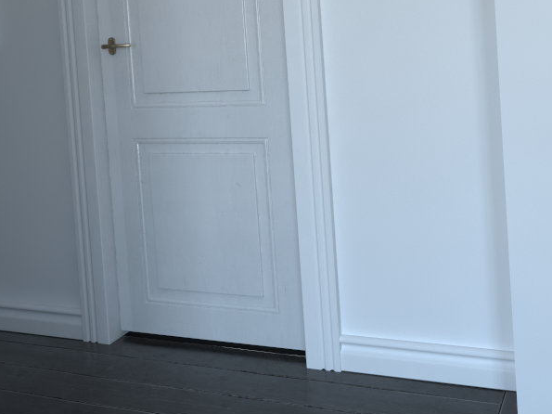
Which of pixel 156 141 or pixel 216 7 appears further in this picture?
pixel 156 141

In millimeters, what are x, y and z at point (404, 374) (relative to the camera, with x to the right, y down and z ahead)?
(414, 526, 2786)

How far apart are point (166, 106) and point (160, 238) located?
499 mm

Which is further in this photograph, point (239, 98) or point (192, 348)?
point (192, 348)

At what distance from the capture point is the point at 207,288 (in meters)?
3.10

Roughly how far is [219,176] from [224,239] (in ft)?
0.74

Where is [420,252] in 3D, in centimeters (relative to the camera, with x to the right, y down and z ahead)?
(46, 14, 269)

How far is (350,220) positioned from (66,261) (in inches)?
46.8

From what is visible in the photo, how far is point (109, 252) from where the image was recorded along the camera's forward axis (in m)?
3.19

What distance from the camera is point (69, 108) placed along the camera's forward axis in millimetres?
3066

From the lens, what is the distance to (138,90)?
303cm

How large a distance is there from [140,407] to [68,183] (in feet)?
3.05

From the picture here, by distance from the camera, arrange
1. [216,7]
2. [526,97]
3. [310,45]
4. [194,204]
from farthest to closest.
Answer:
1. [194,204]
2. [216,7]
3. [310,45]
4. [526,97]

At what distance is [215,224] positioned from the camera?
9.92 ft

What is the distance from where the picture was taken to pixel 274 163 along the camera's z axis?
9.44ft

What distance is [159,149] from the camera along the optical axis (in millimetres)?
3056

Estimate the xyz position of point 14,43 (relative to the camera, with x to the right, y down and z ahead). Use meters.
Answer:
(-1.03, -0.64, 3.14)

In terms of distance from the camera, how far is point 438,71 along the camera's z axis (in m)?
2.53

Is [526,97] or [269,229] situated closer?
[526,97]

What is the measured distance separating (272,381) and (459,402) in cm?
60

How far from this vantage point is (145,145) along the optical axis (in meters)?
3.08

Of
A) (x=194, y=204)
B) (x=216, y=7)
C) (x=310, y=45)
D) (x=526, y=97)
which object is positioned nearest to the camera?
(x=526, y=97)
